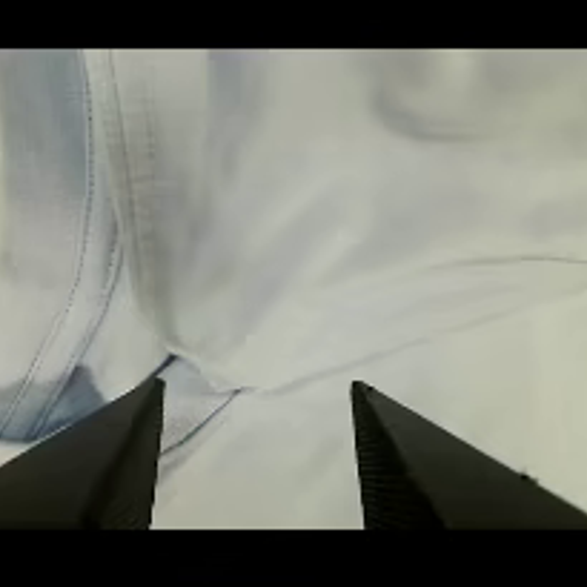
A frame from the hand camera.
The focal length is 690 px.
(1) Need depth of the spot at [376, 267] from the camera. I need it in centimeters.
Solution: 24
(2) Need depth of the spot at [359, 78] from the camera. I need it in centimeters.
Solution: 20
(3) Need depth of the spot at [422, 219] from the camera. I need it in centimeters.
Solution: 24
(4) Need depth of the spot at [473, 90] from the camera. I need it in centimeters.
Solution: 22
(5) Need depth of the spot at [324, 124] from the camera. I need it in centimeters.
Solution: 21
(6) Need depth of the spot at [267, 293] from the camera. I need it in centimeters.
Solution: 22
